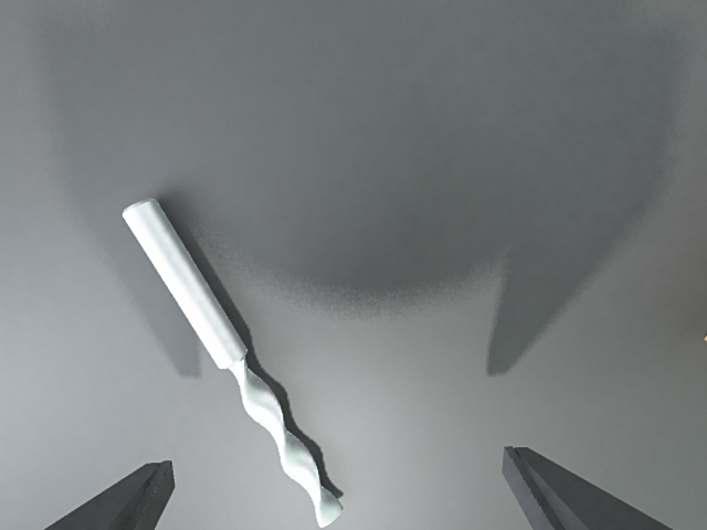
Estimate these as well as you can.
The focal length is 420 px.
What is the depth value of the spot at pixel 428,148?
Roughly 7.9 cm
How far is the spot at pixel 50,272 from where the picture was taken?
Roughly 8.3 cm
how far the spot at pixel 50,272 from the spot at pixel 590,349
Roughly 11.2 cm
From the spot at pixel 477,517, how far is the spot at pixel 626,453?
Roughly 3.7 cm
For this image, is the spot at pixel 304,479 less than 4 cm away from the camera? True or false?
False
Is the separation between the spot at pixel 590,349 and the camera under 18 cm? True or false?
True
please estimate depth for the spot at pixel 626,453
Roughly 9.6 cm
